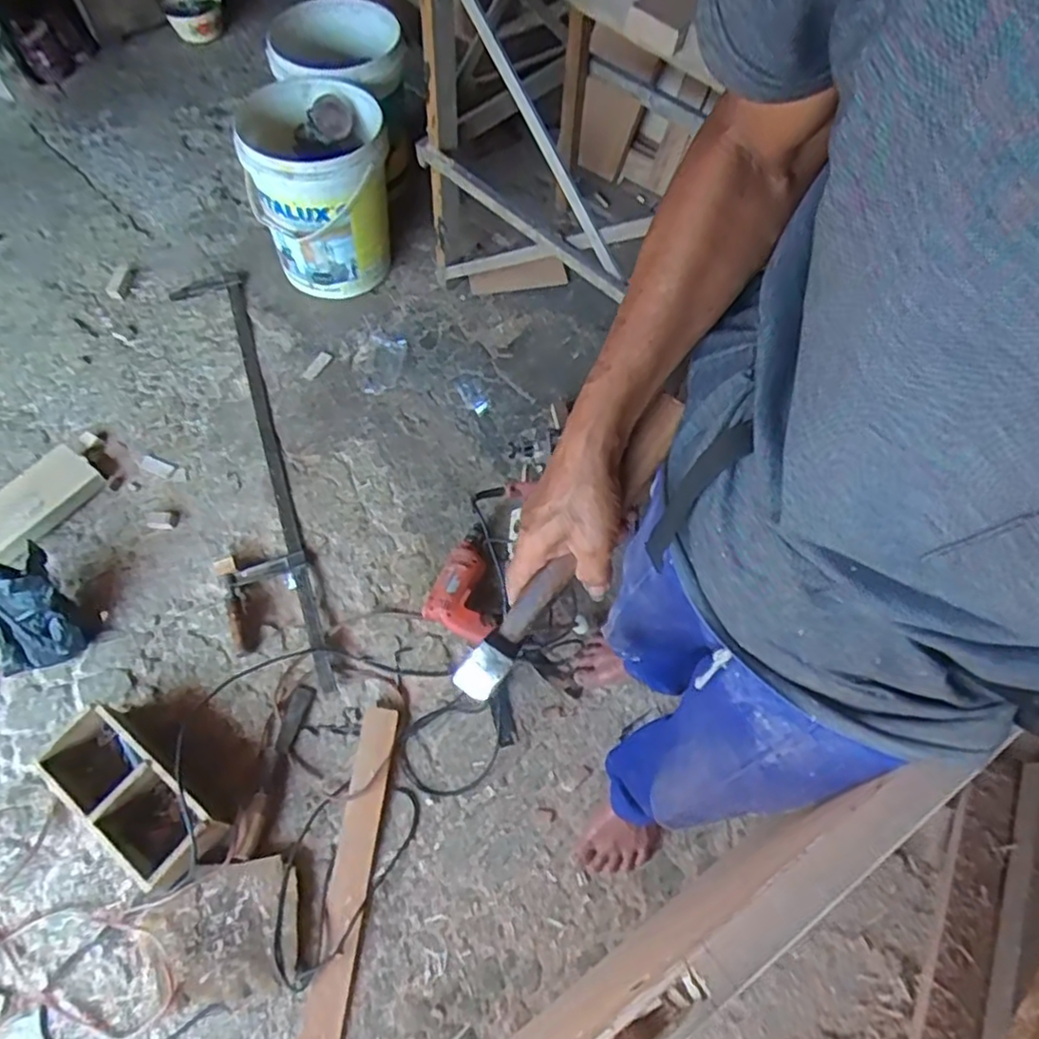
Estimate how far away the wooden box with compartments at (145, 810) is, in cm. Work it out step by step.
Edge pixels: (60, 735), (189, 867)
True span ≈ 29.7 cm
Span in the image = √((189 − 60)² + (867 − 735)²) = 185 px
Focal length ≈ 690 px
Depth = focal length × true span / span in the image = 690 × 29.7 / 185 = 110.8 cm
